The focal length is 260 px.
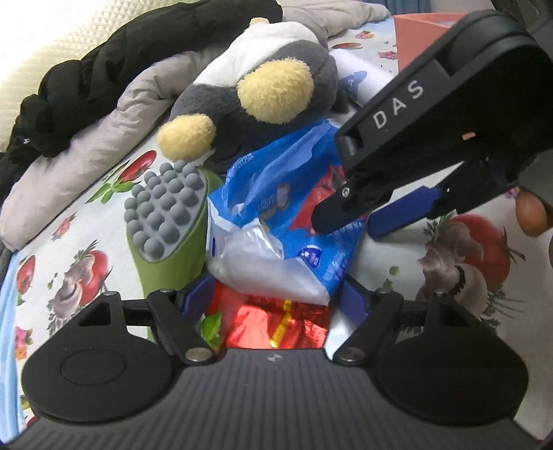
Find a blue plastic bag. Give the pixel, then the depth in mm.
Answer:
(276,193), 161 mm

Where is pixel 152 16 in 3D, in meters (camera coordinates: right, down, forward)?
(-0.230, -0.376, 0.332)

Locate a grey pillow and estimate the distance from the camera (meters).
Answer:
[86,145], 0.344 meters

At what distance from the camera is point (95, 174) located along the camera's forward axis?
33.7 cm

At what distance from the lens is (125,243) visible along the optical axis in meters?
0.236

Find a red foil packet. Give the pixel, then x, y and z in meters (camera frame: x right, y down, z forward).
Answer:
(273, 326), at (-0.001, 0.065, 0.145)

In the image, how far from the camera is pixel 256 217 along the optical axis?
143 mm

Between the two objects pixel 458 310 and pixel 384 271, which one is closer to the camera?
pixel 458 310

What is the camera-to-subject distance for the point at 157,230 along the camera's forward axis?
0.181 meters

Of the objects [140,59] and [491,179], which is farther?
[140,59]

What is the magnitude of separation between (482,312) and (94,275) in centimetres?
34.2

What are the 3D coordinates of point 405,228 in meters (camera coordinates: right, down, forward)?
(0.098, 0.009, 0.178)

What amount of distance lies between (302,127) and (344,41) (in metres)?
0.482

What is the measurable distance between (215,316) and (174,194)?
10.1 centimetres

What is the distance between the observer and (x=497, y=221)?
15.3 centimetres

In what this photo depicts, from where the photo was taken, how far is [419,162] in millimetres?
83

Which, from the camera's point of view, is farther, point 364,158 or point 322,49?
point 322,49

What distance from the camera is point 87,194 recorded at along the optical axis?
0.330 metres

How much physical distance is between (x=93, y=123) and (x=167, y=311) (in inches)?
18.79

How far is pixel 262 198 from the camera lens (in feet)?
0.497
